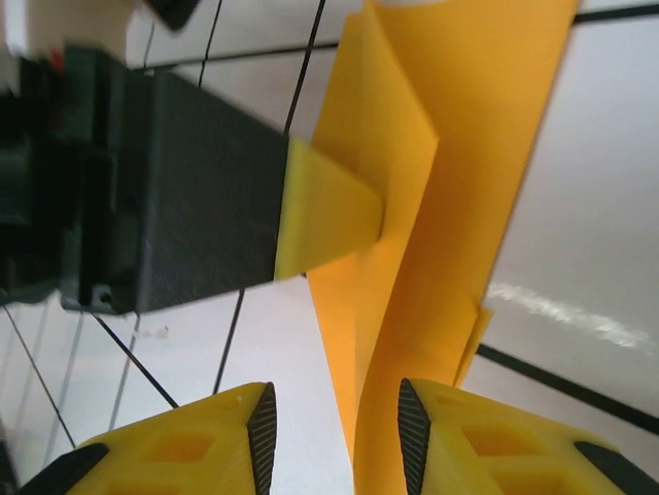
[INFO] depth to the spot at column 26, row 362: 43.1 centimetres
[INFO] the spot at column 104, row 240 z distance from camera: 10.3 centimetres
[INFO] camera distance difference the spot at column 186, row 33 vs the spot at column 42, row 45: 17.8 centimetres
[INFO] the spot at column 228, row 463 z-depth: 5.9 centimetres
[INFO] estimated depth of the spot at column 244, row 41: 23.0 centimetres
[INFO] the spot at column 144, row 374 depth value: 25.7 centimetres
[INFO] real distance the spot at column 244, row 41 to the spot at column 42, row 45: 14.7 centimetres
